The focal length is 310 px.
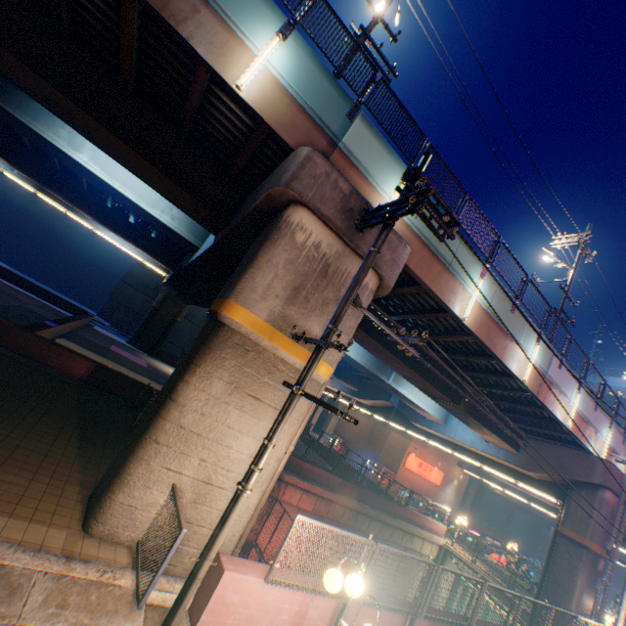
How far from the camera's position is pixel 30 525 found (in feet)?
16.7

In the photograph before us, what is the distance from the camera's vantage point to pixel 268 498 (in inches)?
671

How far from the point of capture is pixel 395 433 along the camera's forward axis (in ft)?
117

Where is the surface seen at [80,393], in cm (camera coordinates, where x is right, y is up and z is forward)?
(-877, -305, 1182)

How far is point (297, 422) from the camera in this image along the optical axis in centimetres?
759

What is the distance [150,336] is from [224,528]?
32.3 m

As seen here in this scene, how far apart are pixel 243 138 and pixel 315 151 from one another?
2823mm

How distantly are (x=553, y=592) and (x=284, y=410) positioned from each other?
68.6 feet

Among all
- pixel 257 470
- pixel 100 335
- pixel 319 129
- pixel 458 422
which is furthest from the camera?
pixel 100 335

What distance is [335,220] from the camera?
25.5ft

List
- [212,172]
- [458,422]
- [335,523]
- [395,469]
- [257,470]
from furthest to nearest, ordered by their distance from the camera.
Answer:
1. [395,469]
2. [458,422]
3. [335,523]
4. [212,172]
5. [257,470]

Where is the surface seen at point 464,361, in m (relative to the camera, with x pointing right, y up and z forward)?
(7.44, -2.38, 15.41)

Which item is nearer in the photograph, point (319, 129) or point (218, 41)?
point (218, 41)

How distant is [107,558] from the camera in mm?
5297

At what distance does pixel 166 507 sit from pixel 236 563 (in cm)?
164

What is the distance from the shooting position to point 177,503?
558cm

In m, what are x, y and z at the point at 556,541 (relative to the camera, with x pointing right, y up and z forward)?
(13.21, -12.42, 17.02)

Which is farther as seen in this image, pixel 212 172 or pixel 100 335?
pixel 100 335

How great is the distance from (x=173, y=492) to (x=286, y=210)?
6.35 m

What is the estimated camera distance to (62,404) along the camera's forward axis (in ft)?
33.0

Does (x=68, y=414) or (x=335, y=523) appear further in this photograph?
(x=335, y=523)

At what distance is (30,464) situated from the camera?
6520mm

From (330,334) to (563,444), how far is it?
2061 cm
